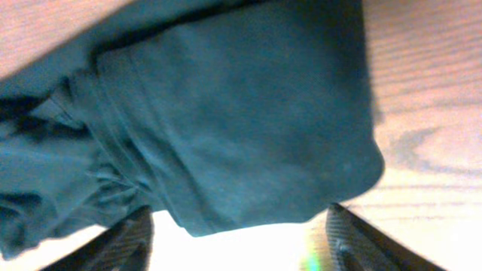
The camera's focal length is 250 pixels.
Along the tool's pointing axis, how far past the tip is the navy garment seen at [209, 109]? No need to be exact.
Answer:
That'd be 9 cm.
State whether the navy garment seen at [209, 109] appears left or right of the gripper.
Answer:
Confirmed: left.
